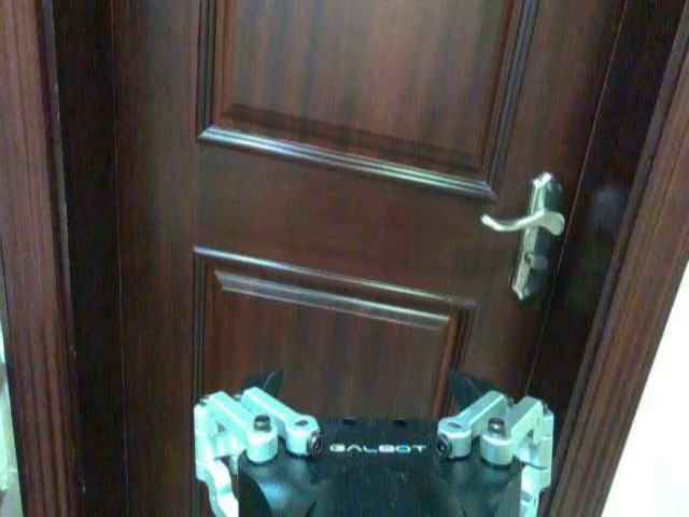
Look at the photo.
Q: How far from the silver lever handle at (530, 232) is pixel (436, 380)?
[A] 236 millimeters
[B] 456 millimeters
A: A
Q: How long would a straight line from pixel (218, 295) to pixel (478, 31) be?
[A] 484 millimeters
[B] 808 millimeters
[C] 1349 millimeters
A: A
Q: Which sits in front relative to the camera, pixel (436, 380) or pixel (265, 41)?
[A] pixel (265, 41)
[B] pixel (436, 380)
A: A
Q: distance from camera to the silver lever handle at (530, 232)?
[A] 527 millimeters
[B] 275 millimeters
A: A
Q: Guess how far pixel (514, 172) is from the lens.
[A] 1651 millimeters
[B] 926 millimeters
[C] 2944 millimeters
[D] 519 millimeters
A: D
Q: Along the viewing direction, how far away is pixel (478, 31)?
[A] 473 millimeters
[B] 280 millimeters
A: A
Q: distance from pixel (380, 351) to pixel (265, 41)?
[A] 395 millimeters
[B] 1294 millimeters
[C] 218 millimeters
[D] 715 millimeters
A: A
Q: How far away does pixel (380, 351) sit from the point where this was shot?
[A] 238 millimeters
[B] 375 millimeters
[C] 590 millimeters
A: C
